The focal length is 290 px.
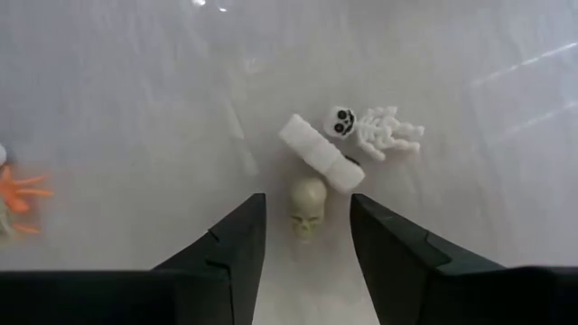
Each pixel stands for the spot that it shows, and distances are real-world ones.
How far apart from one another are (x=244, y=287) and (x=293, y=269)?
0.155 ft

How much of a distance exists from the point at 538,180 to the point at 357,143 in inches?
2.68

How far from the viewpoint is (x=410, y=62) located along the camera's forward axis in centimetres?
11.2

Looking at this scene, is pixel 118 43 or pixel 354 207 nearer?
pixel 354 207

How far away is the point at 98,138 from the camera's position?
123 mm

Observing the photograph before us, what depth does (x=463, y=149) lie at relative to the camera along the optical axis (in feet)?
0.358

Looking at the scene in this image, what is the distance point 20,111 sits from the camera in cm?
12.8

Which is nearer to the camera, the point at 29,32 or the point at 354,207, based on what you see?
the point at 354,207

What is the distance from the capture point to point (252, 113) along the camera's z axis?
117 millimetres

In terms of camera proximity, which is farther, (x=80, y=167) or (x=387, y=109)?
(x=80, y=167)

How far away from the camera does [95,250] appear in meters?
0.122

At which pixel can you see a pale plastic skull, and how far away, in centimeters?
(307, 207), 10.5 centimeters

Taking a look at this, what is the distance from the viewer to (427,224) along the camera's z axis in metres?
0.110

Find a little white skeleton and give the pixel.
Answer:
(377, 131)

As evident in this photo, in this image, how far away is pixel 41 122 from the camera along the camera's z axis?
12.6cm

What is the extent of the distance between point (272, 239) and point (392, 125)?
62mm

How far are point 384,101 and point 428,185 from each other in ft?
0.117

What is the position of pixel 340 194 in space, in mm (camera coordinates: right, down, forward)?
(20, 13, 113)

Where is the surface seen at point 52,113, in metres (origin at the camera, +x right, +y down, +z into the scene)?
(-0.102, -0.021, 0.126)
